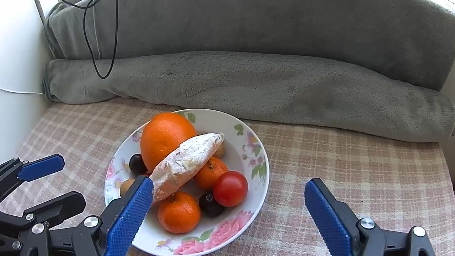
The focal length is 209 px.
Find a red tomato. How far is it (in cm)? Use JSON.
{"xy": [230, 188], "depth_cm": 17.7}
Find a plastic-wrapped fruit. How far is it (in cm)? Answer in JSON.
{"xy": [189, 163], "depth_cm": 16.9}
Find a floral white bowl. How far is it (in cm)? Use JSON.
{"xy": [253, 141], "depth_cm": 22.5}
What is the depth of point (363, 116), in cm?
23.1
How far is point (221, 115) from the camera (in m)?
0.257
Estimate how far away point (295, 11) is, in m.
0.220
